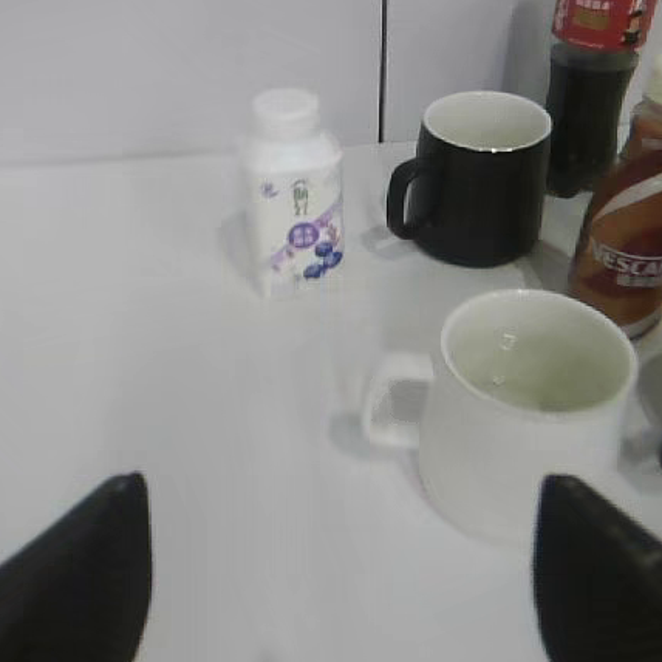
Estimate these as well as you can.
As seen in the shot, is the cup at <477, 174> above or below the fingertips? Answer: above
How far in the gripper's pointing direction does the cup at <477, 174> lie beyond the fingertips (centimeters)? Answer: ~36.9 centimeters
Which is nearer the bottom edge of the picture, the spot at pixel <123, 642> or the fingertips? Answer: the spot at pixel <123, 642>
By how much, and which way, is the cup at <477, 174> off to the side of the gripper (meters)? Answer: 0.091 meters right
